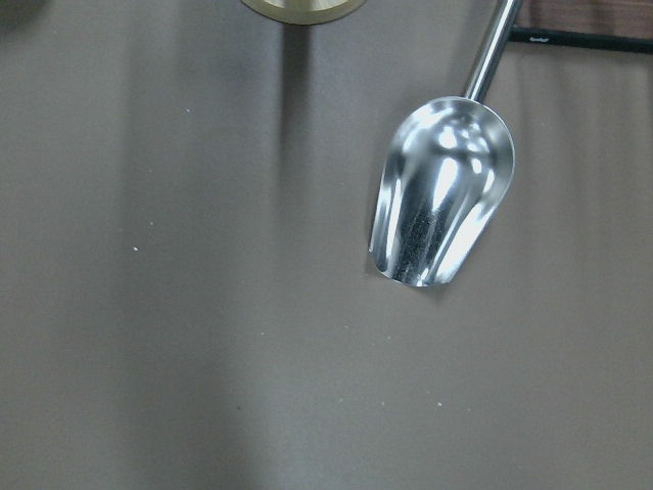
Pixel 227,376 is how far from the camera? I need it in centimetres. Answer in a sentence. The estimated depth of pixel 227,376 from the camera is 37.1 cm.
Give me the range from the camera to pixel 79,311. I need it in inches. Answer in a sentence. In camera coordinates, pixel 79,311 has a depth of 14.4 in.
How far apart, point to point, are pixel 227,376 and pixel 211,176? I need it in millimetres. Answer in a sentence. From pixel 227,376 to pixel 211,176 it is 160 mm.
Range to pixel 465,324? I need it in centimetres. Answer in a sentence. Pixel 465,324 lies at roughly 39.1 cm from the camera.
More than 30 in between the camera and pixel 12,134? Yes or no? no
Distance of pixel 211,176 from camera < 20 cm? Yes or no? no
